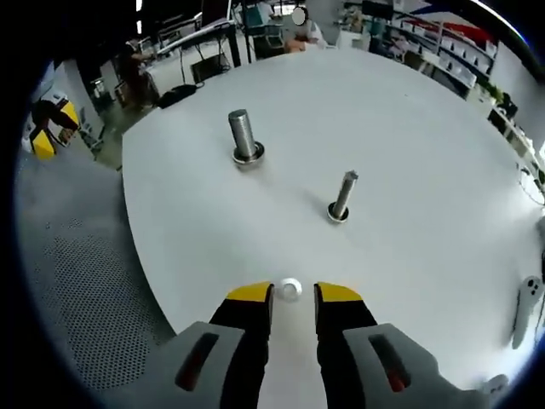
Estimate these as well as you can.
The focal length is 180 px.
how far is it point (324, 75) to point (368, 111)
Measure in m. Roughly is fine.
Approx. 0.19 m.

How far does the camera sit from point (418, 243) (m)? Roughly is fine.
Approx. 0.14 m.

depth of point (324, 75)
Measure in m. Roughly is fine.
Approx. 0.36 m.

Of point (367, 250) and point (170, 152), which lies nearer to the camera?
Point (367, 250).

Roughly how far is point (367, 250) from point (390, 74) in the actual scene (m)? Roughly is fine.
Approx. 0.63 m.

